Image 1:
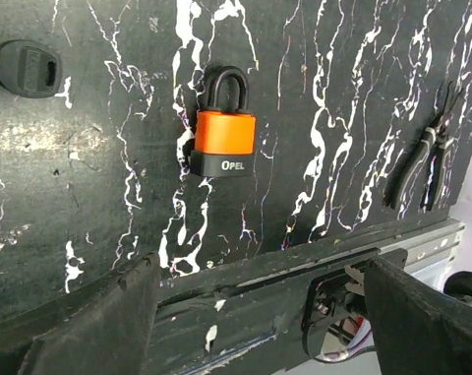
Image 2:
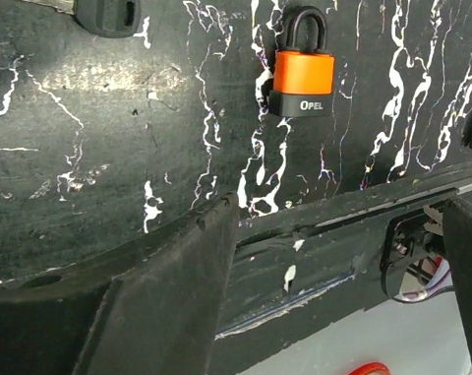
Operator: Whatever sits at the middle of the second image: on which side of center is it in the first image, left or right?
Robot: left
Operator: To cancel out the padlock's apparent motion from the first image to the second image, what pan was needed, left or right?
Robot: right
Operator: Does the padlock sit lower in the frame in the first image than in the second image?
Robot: yes
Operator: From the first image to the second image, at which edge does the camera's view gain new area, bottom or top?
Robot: bottom
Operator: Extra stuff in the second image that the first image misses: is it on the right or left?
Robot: left
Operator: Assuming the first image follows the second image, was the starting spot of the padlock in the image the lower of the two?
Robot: no
